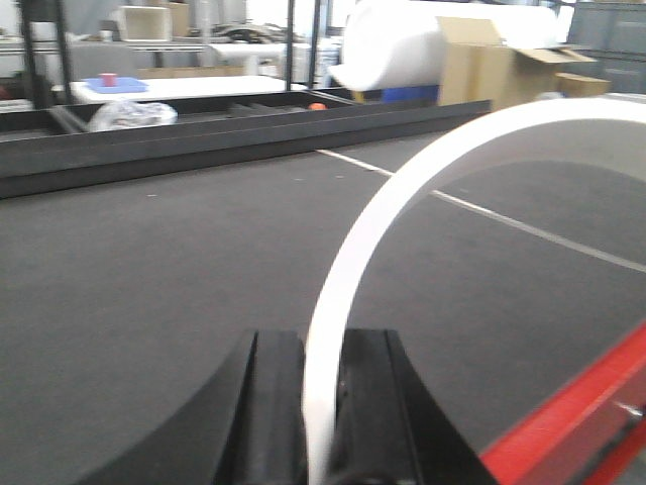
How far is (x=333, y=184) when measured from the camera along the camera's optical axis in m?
1.07

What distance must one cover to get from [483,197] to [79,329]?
0.79 meters

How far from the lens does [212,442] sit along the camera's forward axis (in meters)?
0.08

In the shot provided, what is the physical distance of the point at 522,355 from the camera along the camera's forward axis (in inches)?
22.32

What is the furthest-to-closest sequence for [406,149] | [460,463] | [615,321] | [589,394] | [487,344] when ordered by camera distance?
[406,149] > [615,321] > [487,344] > [589,394] > [460,463]

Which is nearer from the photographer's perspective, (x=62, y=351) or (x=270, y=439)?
(x=270, y=439)

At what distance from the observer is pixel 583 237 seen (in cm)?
86.8

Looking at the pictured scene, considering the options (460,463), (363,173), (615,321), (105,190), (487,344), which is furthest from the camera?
(363,173)

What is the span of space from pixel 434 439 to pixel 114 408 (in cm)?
46.5

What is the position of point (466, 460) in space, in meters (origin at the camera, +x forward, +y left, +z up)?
(0.079, -0.025, -0.037)

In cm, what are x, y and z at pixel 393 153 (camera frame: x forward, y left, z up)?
(132.4, -22.2, 18.3)

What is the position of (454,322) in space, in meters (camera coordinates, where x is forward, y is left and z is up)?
(0.618, -0.179, -0.125)

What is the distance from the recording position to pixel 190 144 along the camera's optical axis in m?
1.08

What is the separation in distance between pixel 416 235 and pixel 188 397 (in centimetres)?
48.9

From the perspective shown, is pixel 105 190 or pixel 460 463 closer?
pixel 460 463

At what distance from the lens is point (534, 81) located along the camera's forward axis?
183.0 cm

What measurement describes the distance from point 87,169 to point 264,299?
595 mm

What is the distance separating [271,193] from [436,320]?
48.8 centimetres

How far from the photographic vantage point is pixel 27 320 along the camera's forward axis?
1.985 ft

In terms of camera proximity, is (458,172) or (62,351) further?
(62,351)

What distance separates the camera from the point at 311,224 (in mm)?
877

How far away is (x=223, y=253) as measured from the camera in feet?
2.52

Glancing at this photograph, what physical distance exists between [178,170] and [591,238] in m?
0.82
